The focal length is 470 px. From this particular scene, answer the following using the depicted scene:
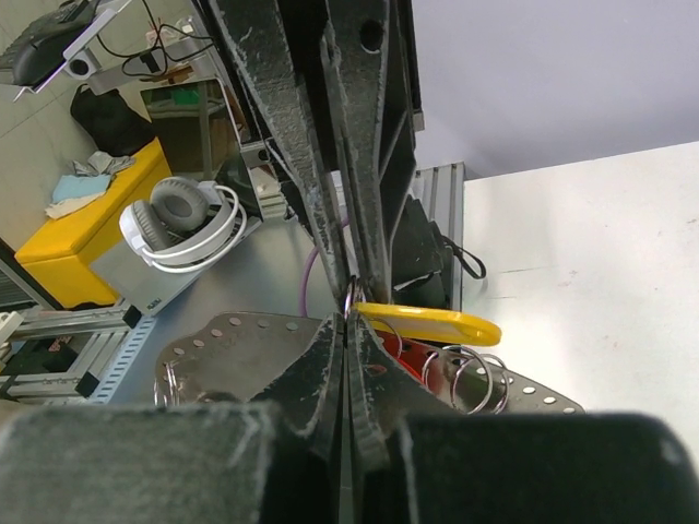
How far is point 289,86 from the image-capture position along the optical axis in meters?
0.144

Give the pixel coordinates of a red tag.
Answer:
(401,354)

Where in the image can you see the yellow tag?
(427, 323)

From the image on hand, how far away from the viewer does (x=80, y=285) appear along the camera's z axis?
7.436ft

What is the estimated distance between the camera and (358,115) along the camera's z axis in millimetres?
145

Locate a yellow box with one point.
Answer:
[89, 224]

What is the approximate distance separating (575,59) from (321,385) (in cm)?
69.5

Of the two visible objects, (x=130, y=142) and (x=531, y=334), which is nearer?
(x=531, y=334)

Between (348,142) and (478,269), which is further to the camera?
(478,269)

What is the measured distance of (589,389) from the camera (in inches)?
16.40

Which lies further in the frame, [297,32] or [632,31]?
[632,31]

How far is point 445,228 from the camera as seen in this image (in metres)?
0.656

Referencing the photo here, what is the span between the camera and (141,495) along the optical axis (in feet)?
0.097

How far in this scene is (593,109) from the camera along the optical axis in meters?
0.673

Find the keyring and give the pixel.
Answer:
(351, 295)

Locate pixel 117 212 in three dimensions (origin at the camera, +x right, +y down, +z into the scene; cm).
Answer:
(-115.1, -24.6, 233.4)

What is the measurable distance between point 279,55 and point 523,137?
0.661 meters

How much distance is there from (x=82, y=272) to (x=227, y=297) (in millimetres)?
1823

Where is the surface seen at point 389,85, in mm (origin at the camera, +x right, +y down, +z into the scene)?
(13, -59, 159)

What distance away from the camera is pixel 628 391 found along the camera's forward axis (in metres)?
0.404

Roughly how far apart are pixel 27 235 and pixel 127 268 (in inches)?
78.45
